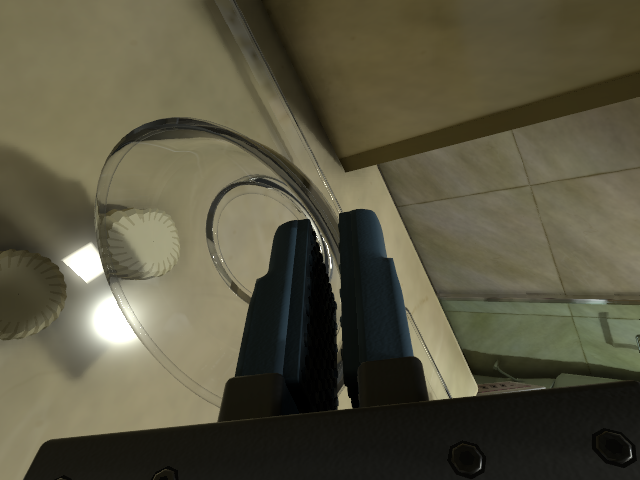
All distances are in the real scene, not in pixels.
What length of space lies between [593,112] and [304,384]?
138.8 centimetres

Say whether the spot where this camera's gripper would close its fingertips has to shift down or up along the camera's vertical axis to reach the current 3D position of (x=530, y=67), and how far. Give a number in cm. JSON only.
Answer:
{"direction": "up", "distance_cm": 10.1}

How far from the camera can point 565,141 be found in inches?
49.87

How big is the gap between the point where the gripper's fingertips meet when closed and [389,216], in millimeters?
270

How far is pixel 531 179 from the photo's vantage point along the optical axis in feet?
4.562

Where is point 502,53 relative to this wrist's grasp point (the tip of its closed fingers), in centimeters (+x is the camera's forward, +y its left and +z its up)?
(10.7, -9.6, 11.0)

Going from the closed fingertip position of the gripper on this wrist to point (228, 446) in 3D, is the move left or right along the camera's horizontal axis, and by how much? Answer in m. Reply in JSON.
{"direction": "left", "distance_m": 0.019}

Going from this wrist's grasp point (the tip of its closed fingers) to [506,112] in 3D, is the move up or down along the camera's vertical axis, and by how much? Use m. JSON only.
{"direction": "up", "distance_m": 0.083}

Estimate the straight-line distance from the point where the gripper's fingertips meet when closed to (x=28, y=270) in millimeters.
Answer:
140

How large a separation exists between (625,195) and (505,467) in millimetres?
1494

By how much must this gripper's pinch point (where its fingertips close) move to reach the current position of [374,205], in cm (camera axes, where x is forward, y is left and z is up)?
(24.8, -4.3, 3.8)

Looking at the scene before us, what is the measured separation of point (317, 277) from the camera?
11.7cm

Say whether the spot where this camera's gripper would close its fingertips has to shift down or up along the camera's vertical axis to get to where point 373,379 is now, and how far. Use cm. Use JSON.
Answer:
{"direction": "down", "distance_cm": 1.7}

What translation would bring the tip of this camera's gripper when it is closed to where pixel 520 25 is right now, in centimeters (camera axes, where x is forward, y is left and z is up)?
(9.4, -10.0, 12.0)

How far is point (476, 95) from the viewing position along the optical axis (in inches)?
10.18

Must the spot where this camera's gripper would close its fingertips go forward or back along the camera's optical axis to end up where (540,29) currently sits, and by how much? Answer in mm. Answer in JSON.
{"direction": "forward", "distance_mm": 90}

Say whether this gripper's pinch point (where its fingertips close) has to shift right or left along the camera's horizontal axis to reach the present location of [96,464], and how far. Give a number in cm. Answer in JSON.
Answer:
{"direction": "left", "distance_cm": 4.1}

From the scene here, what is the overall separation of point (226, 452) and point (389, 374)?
2.9cm

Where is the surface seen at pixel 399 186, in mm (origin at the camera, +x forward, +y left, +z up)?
(1712, -317, 213)

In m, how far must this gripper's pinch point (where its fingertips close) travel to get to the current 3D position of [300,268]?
0.029
